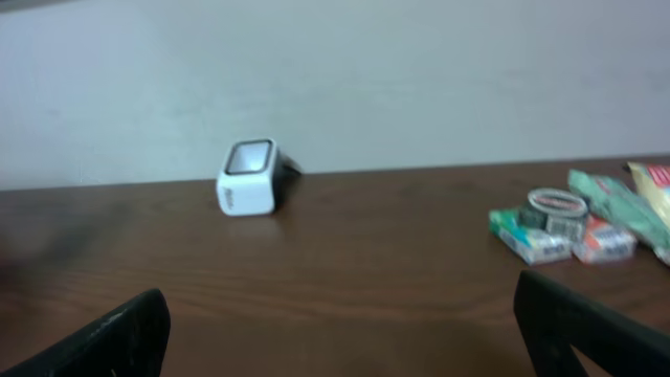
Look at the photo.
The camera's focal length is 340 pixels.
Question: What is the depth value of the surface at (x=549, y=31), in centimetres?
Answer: 49.5 centimetres

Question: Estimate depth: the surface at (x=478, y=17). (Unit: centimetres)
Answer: 49.9 centimetres

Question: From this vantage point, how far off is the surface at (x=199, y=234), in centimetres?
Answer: 51.3 centimetres

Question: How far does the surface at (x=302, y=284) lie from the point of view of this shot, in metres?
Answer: 0.384 metres

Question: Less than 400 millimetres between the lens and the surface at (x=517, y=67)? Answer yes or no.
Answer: No

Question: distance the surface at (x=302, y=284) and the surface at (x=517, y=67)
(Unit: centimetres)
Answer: 45.8 centimetres

